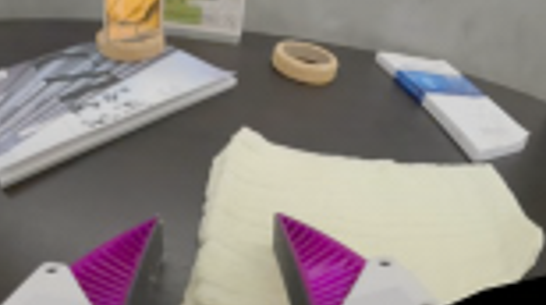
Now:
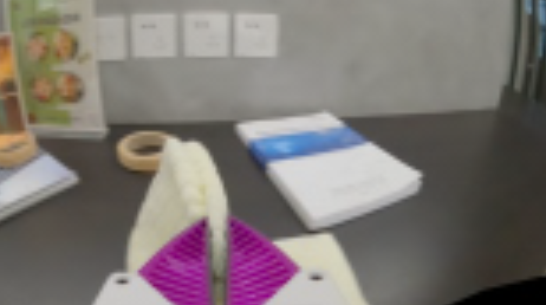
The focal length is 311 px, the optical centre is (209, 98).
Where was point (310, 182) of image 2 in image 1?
[463, 118]
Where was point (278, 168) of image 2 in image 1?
[435, 100]
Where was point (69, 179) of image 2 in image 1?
[226, 80]
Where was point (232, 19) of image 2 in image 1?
out of view
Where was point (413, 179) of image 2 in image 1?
[523, 135]
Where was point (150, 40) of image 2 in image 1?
out of view
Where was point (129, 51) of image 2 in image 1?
out of view
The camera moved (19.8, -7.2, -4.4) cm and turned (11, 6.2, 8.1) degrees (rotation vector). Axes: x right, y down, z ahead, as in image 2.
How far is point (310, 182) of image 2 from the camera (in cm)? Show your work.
In image 1: (463, 118)
Lens distortion: too large to triangulate
Estimated depth: about 41.8 cm
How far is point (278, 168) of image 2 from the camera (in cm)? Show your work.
In image 1: (435, 100)
Lens distortion: too large to triangulate
Estimated depth: about 45.7 cm
